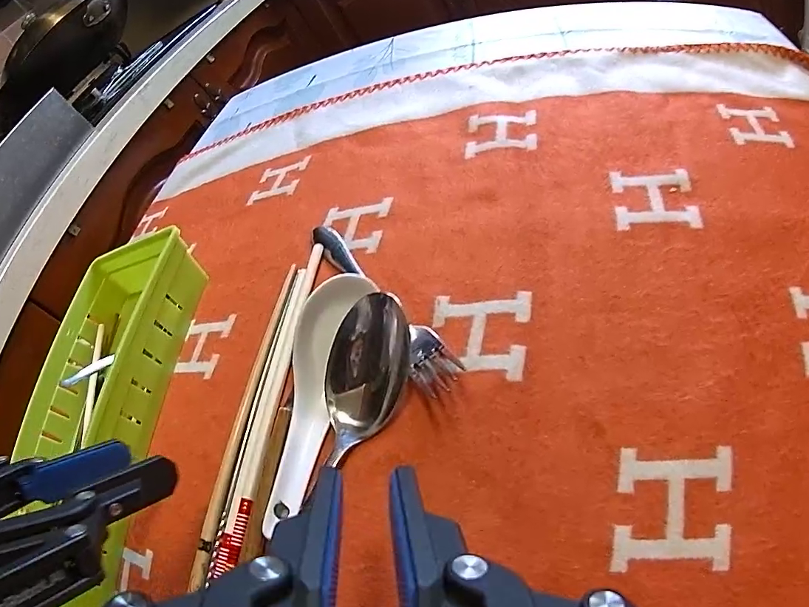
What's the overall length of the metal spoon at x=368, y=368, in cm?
6.1cm.
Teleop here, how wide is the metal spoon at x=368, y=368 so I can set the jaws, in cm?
3.6cm.
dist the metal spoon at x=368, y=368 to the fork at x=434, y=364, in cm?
3.0cm.
